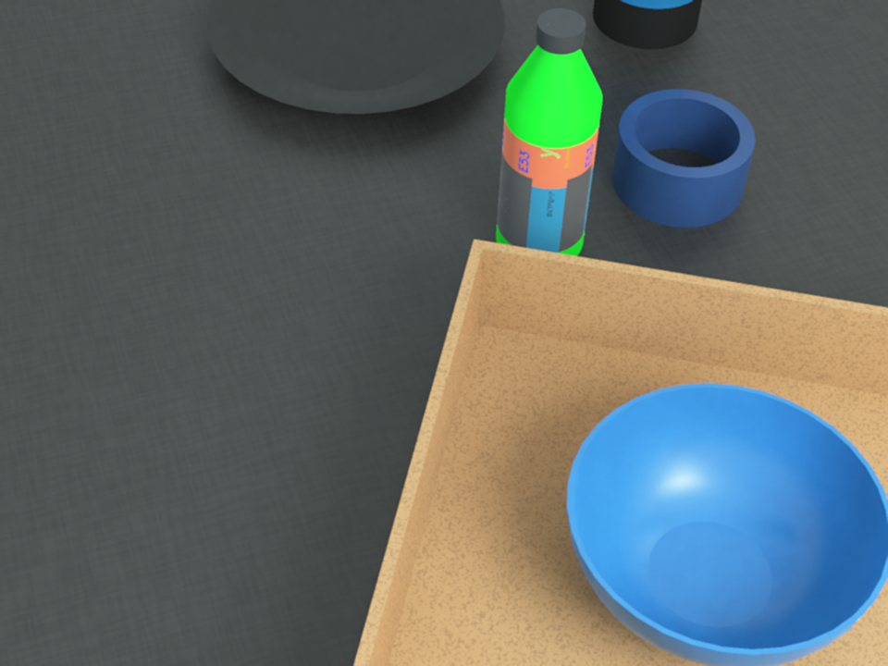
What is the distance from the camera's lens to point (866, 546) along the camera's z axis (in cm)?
79.7

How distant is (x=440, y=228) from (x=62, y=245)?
0.266m

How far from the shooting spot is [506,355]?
0.943 metres

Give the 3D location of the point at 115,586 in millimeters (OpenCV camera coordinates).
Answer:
(-189, 146, 823)

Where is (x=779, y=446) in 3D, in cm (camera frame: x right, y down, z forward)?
(19.8, 6.7, 84.8)

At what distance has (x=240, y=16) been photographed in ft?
3.816

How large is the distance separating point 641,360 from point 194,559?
1.038 feet

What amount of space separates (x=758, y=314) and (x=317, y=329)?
0.288m

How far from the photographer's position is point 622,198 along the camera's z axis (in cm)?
104.5

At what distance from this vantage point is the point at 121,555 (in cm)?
83.7

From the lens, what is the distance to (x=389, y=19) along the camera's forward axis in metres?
1.181

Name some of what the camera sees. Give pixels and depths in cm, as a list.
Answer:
- bottle (549, 141): 91.3 cm
- bowl (728, 524): 85.3 cm

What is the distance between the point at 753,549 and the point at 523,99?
1.023ft

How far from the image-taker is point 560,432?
35.49 inches

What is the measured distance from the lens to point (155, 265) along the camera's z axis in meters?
0.994

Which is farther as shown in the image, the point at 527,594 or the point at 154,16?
the point at 154,16

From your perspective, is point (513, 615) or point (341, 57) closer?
point (513, 615)

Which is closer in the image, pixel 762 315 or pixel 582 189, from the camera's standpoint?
pixel 762 315
